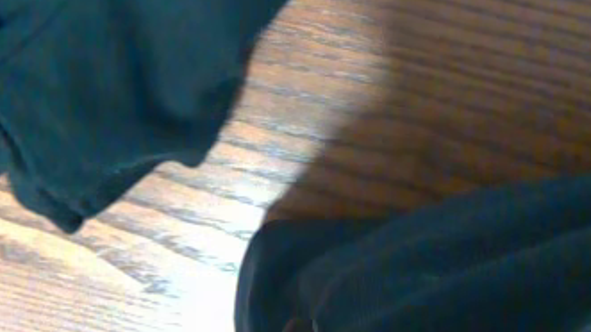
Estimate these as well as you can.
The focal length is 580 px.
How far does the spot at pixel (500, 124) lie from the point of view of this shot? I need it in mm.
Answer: 195 millimetres
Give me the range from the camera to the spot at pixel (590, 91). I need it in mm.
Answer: 188 millimetres
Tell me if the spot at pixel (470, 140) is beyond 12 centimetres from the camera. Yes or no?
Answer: yes
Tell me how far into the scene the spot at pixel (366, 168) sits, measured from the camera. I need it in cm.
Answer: 20.6 centimetres
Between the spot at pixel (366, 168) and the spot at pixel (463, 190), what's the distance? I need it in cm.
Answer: 3.5 centimetres
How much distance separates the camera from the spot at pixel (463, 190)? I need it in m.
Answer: 0.201 metres
